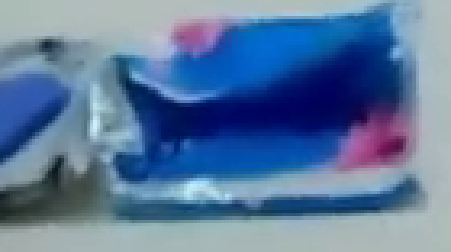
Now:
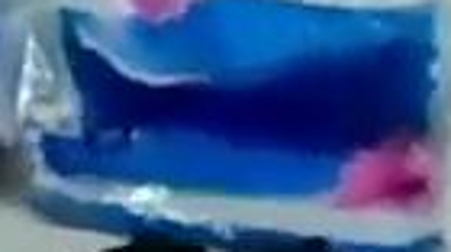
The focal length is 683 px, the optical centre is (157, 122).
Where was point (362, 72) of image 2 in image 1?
[339, 65]
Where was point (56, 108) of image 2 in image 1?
[121, 133]
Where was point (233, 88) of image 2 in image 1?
[248, 95]
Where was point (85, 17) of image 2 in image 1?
[135, 60]
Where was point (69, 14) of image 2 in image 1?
[122, 60]
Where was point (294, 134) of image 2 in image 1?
[302, 125]
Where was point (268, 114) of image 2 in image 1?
[280, 113]
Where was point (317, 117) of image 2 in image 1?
[317, 110]
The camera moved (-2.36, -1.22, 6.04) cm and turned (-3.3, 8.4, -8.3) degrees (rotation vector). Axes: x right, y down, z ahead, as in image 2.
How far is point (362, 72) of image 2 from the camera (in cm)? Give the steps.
Match in image 1: (339, 65)
Lens distortion: too large to triangulate
Estimated depth ≈ 18.9 cm
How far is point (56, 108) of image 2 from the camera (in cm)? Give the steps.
Match in image 1: (121, 133)
Lens distortion: small
With the camera's turn undone = (121, 133) rotated by (3.3, -8.4, 8.3) degrees = (21, 81)
Disparity in x = 21 - 56 = -35 px
Pixels from centre = 21 - 157 = -136 px
Depth = (focal length × move right - pixels from centre × move ahead) / disparity = (683 × (-2.36) - (-136) × 6.04) / (-35) = (-1611.88 - (-821.44)) / (-35) = -790.44 / (-35) = 22.6 cm
